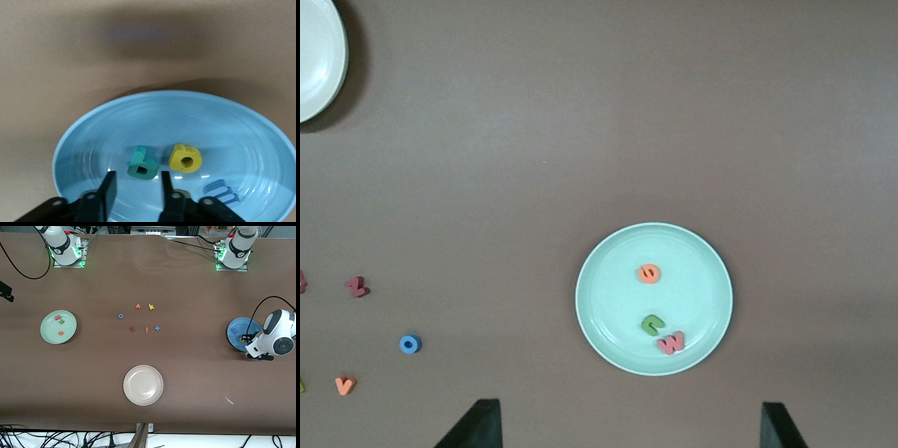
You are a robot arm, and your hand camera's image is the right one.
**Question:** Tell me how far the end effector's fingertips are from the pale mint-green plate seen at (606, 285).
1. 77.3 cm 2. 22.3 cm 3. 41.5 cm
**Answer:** 3

